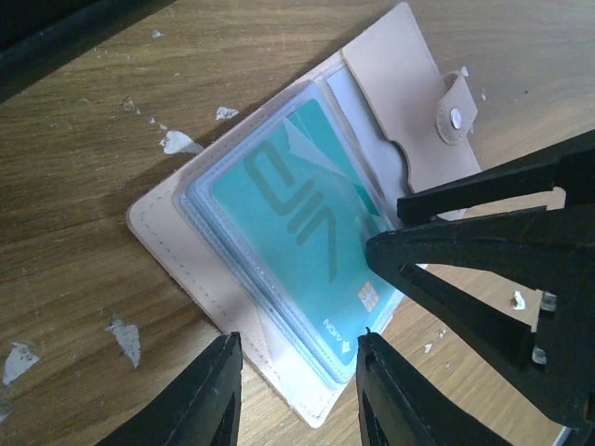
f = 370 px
Q1. Should the beige card holder located at <424, 111> go left or right if it is to be horizontally centred in this photo?
A1. Left

Q2. Is the gap between the gripper fingertips and the teal credit card larger than 3 cm, measured in a straight line? Answer yes or no.
A2. Yes

Q3. Does forward motion of 19 cm put the gripper's fingertips on the far side of the point level with the beige card holder located at <424, 111>? Answer yes or no.
A3. Yes

Q4. Toward the beige card holder located at <424, 111> in the image: is the teal credit card moved up or down?
A4. Up

